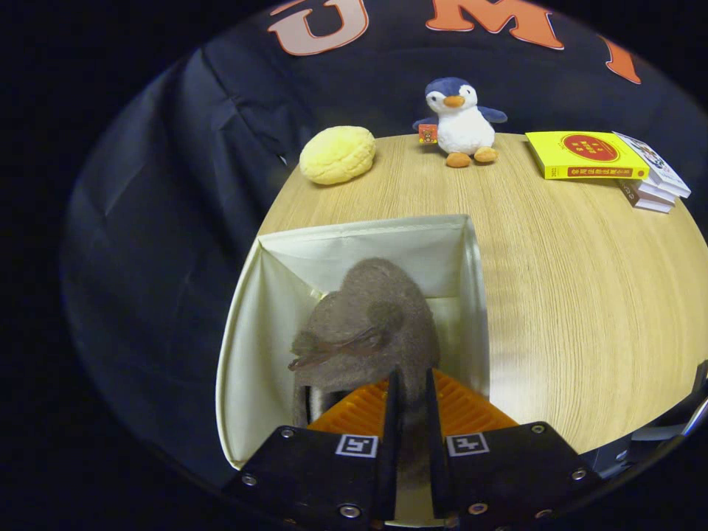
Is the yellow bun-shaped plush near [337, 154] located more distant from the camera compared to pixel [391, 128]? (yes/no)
no
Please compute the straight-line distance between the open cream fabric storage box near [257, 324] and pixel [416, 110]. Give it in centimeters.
It's about 72.6 centimeters.
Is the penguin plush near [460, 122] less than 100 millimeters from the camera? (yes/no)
no
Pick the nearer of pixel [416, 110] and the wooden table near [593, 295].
The nearer one is the wooden table near [593, 295].
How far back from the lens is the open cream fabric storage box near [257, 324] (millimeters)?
It's roughly 236 millimeters from the lens.
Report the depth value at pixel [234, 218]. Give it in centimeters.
Maybe 86.3 centimeters.
